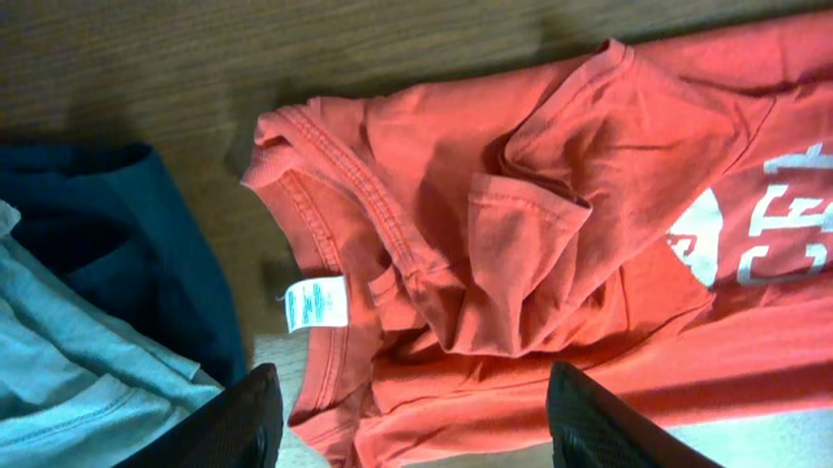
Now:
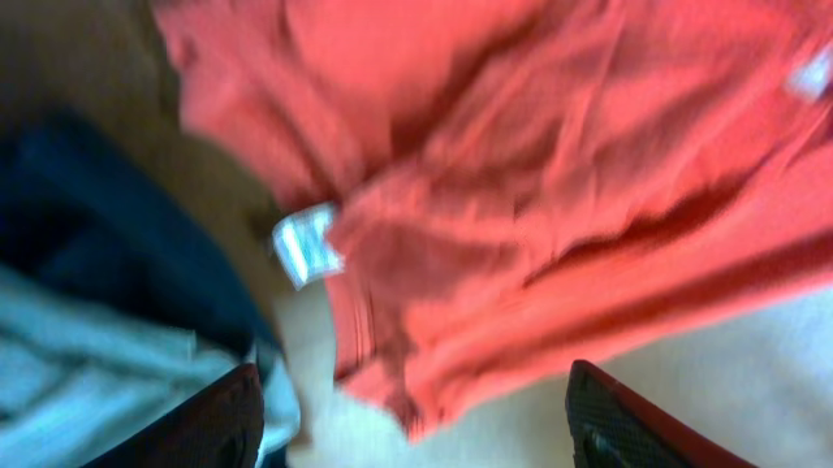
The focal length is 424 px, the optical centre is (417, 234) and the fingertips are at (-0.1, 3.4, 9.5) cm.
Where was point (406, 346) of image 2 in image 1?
[366, 404]
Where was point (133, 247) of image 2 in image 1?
[165, 274]
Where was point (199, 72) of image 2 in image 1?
[276, 151]
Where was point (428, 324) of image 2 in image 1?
[393, 391]
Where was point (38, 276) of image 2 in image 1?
[68, 281]
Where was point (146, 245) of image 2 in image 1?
[178, 275]
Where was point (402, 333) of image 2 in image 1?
[367, 392]
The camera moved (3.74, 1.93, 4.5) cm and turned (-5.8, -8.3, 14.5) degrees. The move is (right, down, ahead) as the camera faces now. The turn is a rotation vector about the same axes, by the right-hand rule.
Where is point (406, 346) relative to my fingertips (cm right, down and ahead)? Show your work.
Same point in image 1: (366, 404)
Lens distortion: small
Without the rotation = (366, 404) rotated by (5.8, 8.3, -14.5) degrees = (465, 356)
Disparity in x = 465 - 406 = 59 px
Pixels from centre = 465 - 417 = 48 px
Depth = (focal length * move right - pixels from centre * move ahead) / disparity = (424 * 3.74 - 48 * 4.5) / 59 = (1585.76 - 216) / 59 = 1369.76 / 59 = 23.2 cm
Right of the camera = (x - centre x) * depth / focal length = (406 - 417) * 23.2 / 424 = -0.6 cm
Down from the camera = (y - centre y) * depth / focal length = (346 - 234) * 23.2 / 424 = 6.1 cm
From the fingertips = (right, down, depth) - fingertips = (-0.6, 6.1, 23.2) - (-0.1, 3.4, 9.5) = (-0.5, 2.7, 13.7) cm
Would the fingertips close on that exact spot? no
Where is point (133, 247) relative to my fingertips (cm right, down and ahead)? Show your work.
Same point in image 1: (165, 274)
Lens distortion: small
Without the rotation = (165, 274) rotated by (5.8, 8.3, -14.5) degrees = (255, 280)
Disparity in x = 255 - 133 = 122 px
Pixels from centre = 255 - 417 = -162 px
Depth = (focal length * move right - pixels from centre * move ahead) / disparity = (424 * 3.74 - (-162) * 4.5) / 122 = (1585.76 - (-729)) / 122 = 2314.76 / 122 = 19.0 cm
Right of the camera ≈ -12.9 cm
Down from the camera ≈ 0.6 cm
From the fingertips = (right, down, depth) - fingertips = (-12.9, 0.6, 19.0) - (-0.1, 3.4, 9.5) = (-12.8, -2.8, 9.5) cm
Would the fingertips close on that exact spot? no
